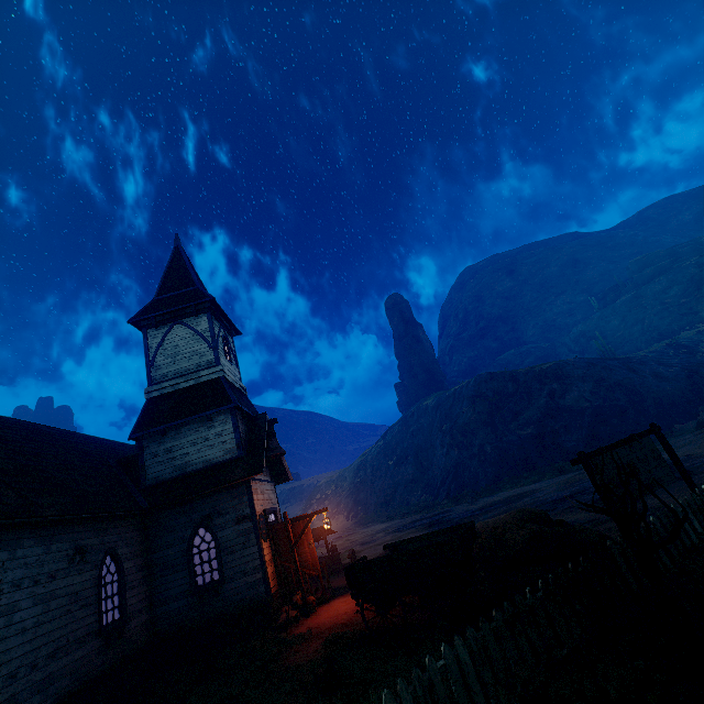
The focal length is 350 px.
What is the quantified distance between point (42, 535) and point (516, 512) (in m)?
11.5

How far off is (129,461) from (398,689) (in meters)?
15.6

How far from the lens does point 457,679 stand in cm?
433

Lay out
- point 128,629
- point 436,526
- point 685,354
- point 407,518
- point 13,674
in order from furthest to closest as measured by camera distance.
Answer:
point 685,354
point 407,518
point 436,526
point 128,629
point 13,674

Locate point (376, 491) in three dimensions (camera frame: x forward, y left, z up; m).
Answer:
(50.31, -3.54, -19.89)

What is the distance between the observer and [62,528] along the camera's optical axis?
958cm

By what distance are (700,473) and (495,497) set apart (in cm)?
1501

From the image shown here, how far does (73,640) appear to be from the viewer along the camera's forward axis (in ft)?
29.2

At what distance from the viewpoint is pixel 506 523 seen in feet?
22.9

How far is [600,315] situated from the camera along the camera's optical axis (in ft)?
213

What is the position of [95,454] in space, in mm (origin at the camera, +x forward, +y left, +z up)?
(15789, 11521, -4613)

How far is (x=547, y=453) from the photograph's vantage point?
3159cm

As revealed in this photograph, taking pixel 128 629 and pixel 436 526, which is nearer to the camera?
pixel 128 629

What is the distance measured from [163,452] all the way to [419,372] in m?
63.3

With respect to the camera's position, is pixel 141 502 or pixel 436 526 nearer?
pixel 141 502

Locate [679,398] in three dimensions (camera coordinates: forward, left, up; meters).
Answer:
(29.25, -27.19, -3.88)

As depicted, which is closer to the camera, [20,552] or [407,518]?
[20,552]

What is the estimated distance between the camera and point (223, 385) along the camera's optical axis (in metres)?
15.2

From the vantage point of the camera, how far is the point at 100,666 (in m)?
9.46

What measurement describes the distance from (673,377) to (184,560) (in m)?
40.7

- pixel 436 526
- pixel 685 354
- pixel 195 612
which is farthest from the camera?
pixel 685 354

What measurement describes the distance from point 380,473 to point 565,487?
36.0 metres

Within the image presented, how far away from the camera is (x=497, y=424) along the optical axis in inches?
1480
